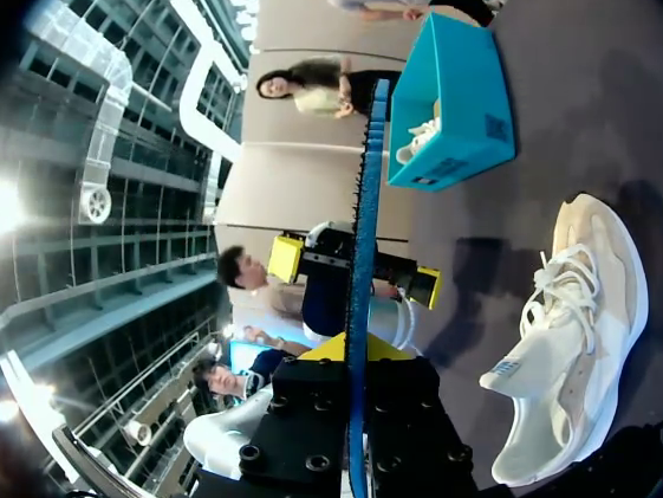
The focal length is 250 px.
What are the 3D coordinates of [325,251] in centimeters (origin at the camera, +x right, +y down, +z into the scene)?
(-0.6, 0.2, 23.9)

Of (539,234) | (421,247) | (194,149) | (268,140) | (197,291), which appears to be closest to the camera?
(539,234)

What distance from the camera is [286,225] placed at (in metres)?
1.62

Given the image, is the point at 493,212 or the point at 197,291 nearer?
the point at 493,212

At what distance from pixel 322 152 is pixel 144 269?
474.8 cm

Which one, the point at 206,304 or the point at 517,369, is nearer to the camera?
the point at 517,369

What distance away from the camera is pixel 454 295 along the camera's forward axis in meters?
0.49

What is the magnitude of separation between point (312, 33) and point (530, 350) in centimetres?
218.3

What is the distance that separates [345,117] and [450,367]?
179.8cm

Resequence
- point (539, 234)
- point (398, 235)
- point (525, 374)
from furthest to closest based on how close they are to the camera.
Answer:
point (398, 235), point (539, 234), point (525, 374)

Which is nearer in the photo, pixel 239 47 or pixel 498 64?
pixel 498 64

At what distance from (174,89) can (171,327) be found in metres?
5.22

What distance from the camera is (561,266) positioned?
14.1cm

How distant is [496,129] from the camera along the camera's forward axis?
11.40 inches

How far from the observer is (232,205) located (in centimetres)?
165.2

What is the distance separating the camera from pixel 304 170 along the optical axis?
1743 millimetres

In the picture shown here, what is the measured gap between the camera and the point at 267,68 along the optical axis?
155.7 centimetres

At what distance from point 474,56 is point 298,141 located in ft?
5.65

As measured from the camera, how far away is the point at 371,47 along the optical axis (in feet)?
4.74

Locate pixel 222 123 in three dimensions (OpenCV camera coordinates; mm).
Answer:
(-2722, -2995, 5099)

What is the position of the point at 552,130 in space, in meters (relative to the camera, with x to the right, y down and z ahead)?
(0.289, -0.158, 0.203)

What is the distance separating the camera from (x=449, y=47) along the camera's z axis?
28.2cm

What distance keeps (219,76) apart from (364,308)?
249.43 inches
